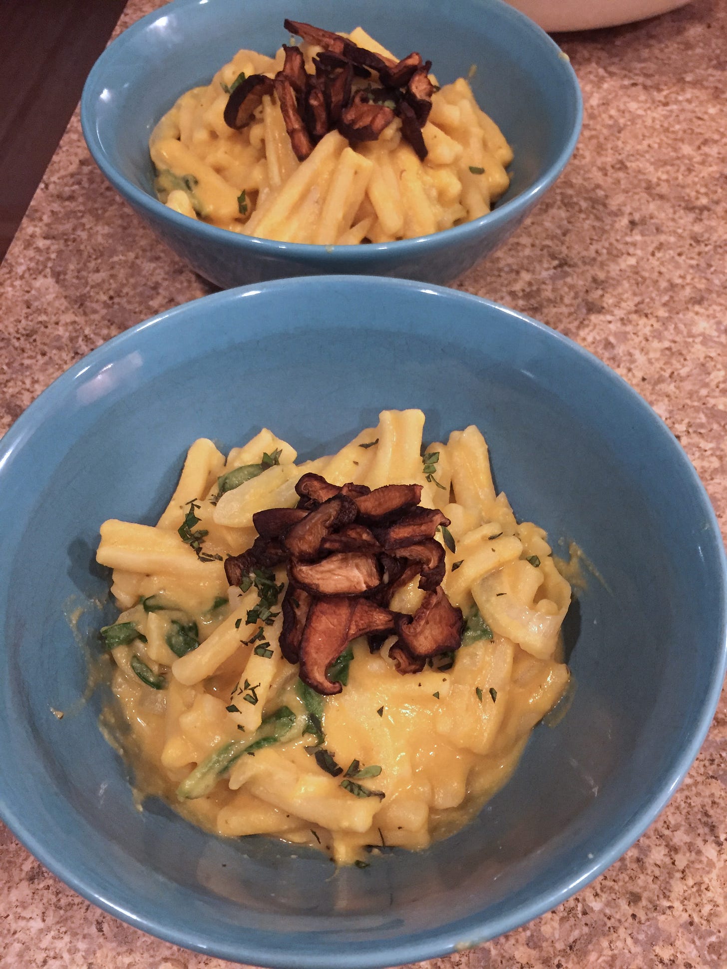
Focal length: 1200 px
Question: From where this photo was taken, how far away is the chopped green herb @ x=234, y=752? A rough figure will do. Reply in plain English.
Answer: Roughly 0.28 m from the viewpoint.

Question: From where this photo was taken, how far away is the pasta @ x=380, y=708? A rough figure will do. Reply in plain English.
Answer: Roughly 0.29 m from the viewpoint.

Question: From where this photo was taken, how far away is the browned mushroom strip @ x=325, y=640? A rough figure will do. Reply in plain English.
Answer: Roughly 0.28 m from the viewpoint.

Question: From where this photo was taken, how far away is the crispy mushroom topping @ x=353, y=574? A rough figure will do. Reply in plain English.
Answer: Roughly 0.28 m from the viewpoint.

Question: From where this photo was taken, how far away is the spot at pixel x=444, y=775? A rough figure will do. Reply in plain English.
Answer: Roughly 0.29 m from the viewpoint.

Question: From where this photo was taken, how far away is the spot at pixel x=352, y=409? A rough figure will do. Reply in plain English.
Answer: Roughly 0.35 m from the viewpoint.

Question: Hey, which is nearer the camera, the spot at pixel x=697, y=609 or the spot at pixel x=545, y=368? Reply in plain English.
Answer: The spot at pixel x=697, y=609, I think.

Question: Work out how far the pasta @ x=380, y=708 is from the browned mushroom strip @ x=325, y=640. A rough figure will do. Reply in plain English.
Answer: 0.02 m

